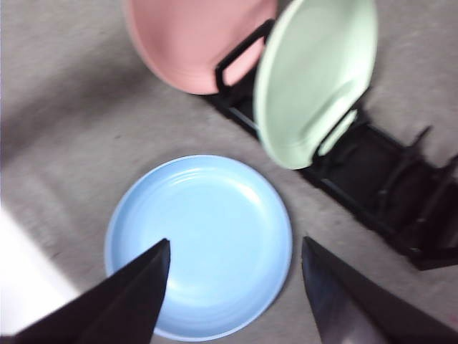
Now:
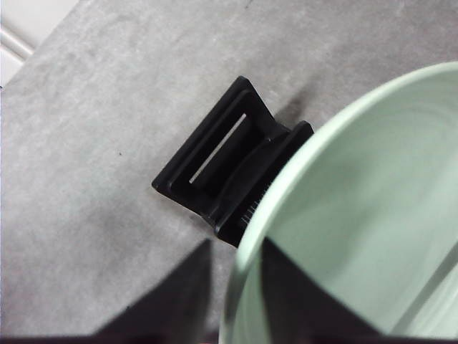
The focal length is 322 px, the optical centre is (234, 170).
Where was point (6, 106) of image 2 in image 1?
out of view
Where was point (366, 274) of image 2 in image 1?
[301, 83]
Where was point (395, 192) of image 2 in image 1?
[319, 43]
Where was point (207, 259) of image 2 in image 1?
on the gripper
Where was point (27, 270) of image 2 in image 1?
[6, 112]
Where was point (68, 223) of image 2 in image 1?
[52, 79]
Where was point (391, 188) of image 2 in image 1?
[319, 40]
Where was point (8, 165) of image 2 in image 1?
out of view
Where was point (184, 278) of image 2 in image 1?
on the gripper
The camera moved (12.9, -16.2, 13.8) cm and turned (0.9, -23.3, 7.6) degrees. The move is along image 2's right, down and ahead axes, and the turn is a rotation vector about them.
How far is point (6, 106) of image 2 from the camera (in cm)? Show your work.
Match in image 1: out of view, so can't triangulate
Estimated depth ≈ 54.4 cm
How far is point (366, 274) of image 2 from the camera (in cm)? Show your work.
Match in image 1: (301, 83)
Lens distortion: small
With the camera's turn undone = (301, 83) rotated by (-0.9, 23.3, -7.6) degrees = (443, 54)
Disparity in y = 54 − 274 = -220 px
Pixels from centre = 54 − 170 = -116 px
Depth = (focal length × move down − pixels from centre × move ahead) ÷ disparity = (322 × (-16.2) − (-116) × 13.8) ÷ (-220) = (-5216.4 − (-1600.8)) ÷ (-220) = -3615.6 ÷ (-220) = 16.4 cm
